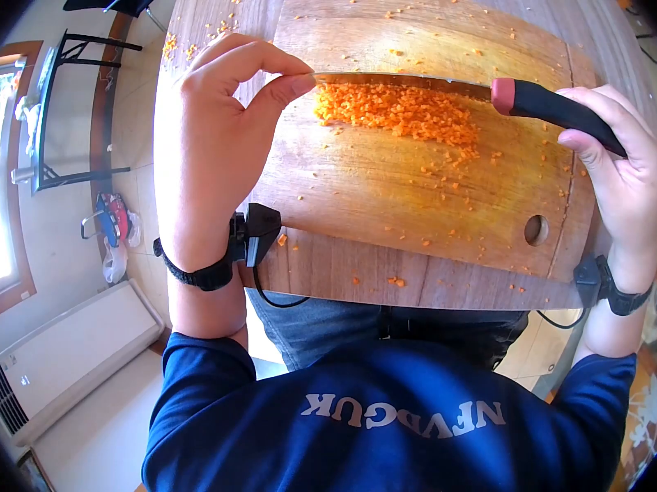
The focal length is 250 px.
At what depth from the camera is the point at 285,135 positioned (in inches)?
8.29

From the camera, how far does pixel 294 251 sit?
262mm

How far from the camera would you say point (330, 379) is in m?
0.273

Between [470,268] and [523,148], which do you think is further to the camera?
[470,268]

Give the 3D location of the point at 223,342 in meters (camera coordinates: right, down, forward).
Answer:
(-0.133, 0.122, 0.282)

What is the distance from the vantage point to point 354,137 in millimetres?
197

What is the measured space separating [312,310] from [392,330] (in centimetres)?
14.4

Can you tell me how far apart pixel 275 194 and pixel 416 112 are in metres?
0.145

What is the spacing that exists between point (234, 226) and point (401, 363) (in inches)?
10.47

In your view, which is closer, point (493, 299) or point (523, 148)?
point (523, 148)

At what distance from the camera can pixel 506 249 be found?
0.607 feet

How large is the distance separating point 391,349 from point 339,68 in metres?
0.357

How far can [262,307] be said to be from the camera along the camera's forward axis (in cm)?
46.0

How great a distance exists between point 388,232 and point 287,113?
140mm

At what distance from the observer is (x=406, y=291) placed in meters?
0.243

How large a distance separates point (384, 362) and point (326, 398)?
108mm

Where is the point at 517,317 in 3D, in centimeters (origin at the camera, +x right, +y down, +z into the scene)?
(30.9, 11.9, 31.6)

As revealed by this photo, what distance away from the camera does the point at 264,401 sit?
8.67 inches

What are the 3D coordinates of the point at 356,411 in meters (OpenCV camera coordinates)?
(0.029, 0.174, 0.223)

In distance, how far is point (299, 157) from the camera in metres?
0.213
